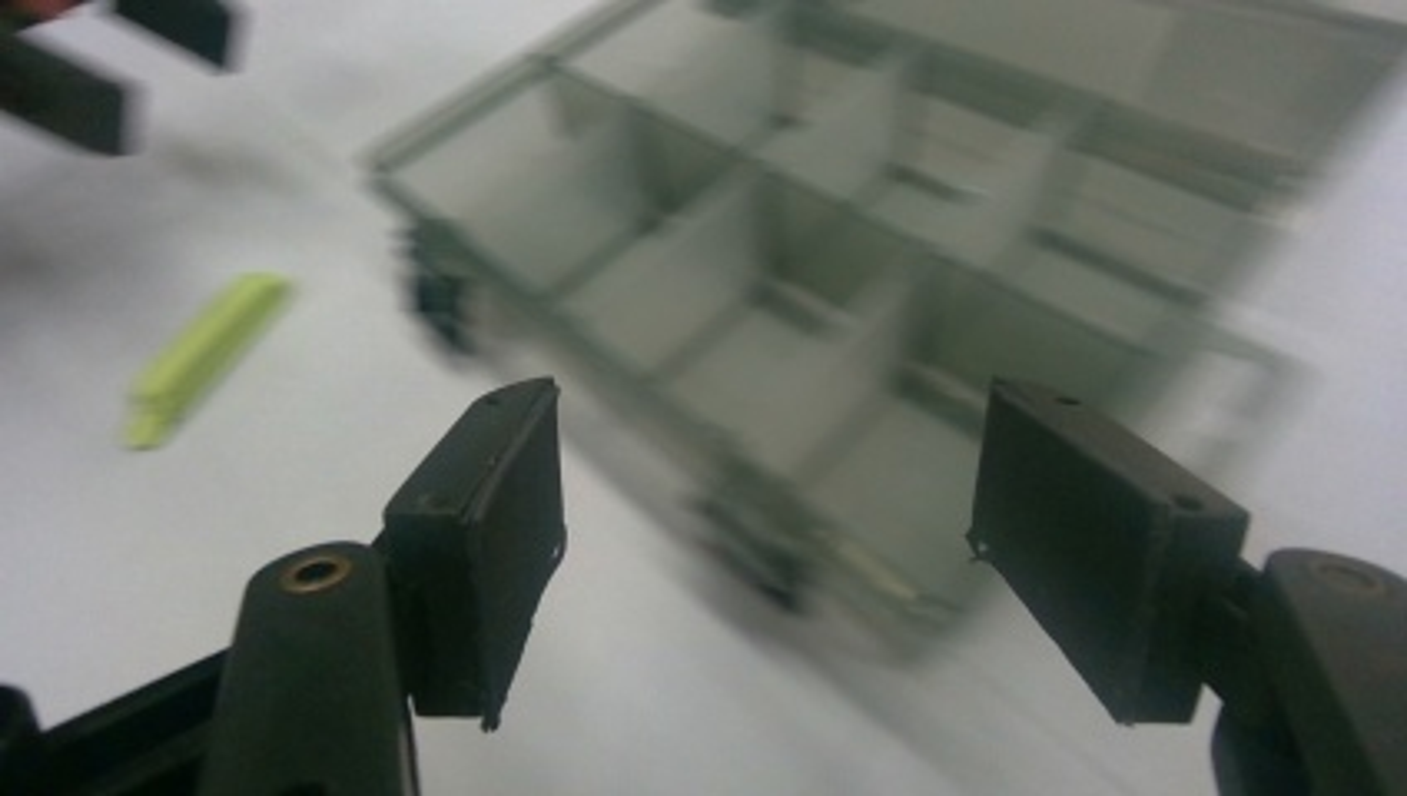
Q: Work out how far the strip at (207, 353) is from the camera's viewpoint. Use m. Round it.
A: around 0.22 m
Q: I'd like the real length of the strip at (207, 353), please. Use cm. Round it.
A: around 7 cm
